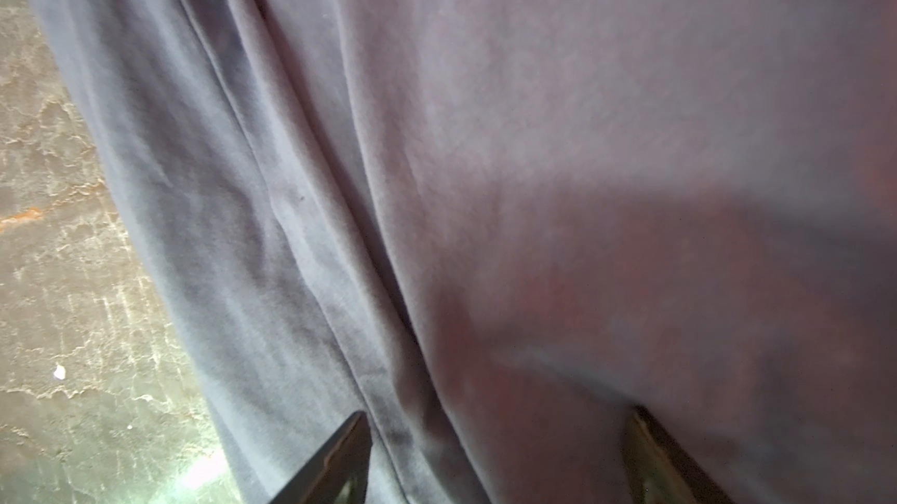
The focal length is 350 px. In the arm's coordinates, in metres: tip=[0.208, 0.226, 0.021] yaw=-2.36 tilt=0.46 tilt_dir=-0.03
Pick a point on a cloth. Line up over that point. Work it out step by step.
Cloth: pixel (538, 146)
Going straight down, the gripper lands at: (495, 435)
Error right in the picture ≈ 0.009 m
Error up in the picture ≈ 0.073 m
Picture right, in the arm's axes = (cos(yaw), sin(yaw)) = (cos(-2.36), sin(-2.36)) = (-0.710, -0.704)
Picture up, in the arm's axes = (-sin(yaw), cos(yaw)) = (0.704, -0.710)
Move = error right · picture right + error up · picture up = 0.009 · (-0.710, -0.704) + 0.073 · (0.704, -0.710) = (0.045, -0.058) m
Target = tip + move = (0.208, 0.226) + (0.045, -0.058) = (0.253, 0.168) m
Length of the move = √(0.045² + (-0.058)²) = 0.073 m
Already lined up (within 0.02 m)? 0.073 ≥ 0.02, so no
